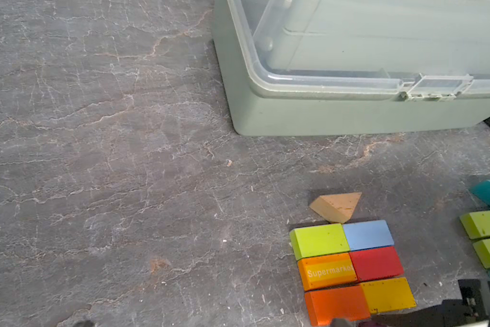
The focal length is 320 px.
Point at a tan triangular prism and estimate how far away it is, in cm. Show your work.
Pixel: (336, 205)
Edge pixels: (313, 210), (355, 207)
Size in the image = √((355 - 313)² + (210 - 207)²) = 42 px
True size ≈ 4.7 cm
Distance from the camera = focal length · true size / size in the image = 320 · 4.7 / 42 = 35.8 cm
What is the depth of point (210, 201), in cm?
36.5
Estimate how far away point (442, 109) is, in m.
0.415
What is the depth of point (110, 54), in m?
0.433
